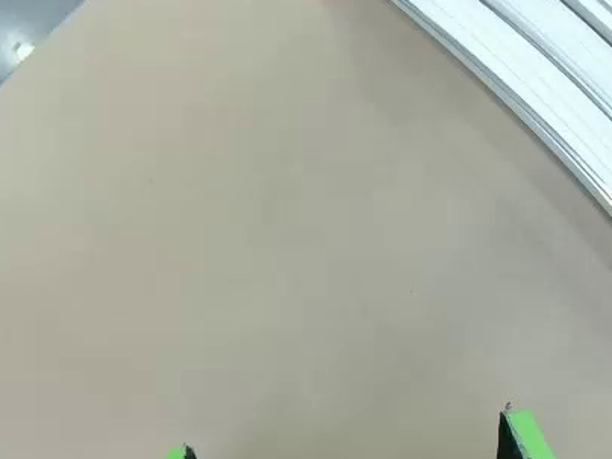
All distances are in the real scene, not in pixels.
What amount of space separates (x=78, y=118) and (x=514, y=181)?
0.24 meters

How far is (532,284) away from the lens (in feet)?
0.77

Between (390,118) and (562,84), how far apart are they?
0.289ft

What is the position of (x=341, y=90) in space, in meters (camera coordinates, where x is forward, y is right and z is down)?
(0.270, 0.018, -0.070)

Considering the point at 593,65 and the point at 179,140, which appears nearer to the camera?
the point at 593,65

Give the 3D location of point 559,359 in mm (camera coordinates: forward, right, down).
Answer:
(225, 115, 57)

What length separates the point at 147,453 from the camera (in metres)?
0.25

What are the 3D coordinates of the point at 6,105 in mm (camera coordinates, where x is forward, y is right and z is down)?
(317, -194, -85)

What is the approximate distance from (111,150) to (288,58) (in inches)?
4.29

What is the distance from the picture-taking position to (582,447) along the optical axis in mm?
215

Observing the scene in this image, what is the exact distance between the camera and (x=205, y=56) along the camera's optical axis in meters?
0.29

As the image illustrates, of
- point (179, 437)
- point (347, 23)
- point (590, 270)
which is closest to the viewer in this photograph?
point (590, 270)

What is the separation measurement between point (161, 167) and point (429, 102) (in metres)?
0.14

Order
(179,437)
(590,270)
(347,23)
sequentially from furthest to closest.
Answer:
(347,23)
(179,437)
(590,270)

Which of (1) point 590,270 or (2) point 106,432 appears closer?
(1) point 590,270

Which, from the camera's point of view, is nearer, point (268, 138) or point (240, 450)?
point (240, 450)

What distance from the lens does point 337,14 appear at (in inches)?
11.01

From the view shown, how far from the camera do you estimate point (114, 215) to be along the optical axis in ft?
0.93

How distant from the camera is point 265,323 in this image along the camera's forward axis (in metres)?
0.26

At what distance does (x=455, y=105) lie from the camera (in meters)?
0.26

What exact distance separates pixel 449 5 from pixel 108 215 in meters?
0.21

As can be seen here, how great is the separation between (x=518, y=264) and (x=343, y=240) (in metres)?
0.08

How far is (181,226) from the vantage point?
0.895ft
